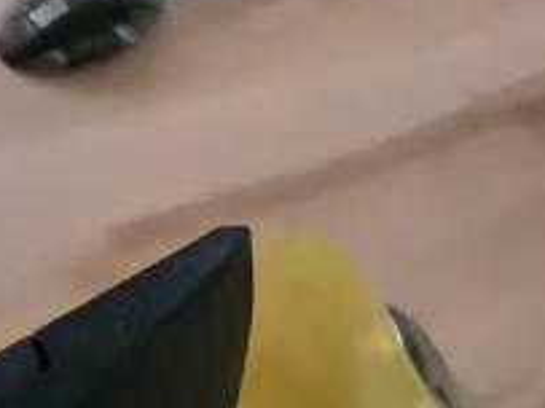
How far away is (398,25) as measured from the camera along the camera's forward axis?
1.361ft

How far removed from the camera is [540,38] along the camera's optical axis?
0.433 metres

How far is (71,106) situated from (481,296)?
0.181 m

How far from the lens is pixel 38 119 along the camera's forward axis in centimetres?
35.2

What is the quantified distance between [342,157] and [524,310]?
3.94 inches

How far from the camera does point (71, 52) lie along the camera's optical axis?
35.9 cm

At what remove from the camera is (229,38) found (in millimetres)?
389

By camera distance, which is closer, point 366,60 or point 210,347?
point 210,347

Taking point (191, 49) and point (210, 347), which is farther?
point (191, 49)

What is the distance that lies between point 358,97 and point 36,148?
0.136m

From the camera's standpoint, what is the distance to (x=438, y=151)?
0.385 metres

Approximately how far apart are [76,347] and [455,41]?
0.368 metres

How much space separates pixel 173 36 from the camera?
1.256ft

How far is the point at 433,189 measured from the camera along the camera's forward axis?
0.375 m

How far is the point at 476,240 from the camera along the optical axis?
0.368 metres

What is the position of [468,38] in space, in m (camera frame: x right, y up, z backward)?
(0.098, 0.082, -0.422)

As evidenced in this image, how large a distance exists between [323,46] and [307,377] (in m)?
0.153

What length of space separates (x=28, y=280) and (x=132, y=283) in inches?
9.42

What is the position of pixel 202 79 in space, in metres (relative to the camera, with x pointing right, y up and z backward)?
(-0.029, 0.053, -0.377)

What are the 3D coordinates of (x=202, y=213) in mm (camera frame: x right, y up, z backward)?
(-25, -3, -348)
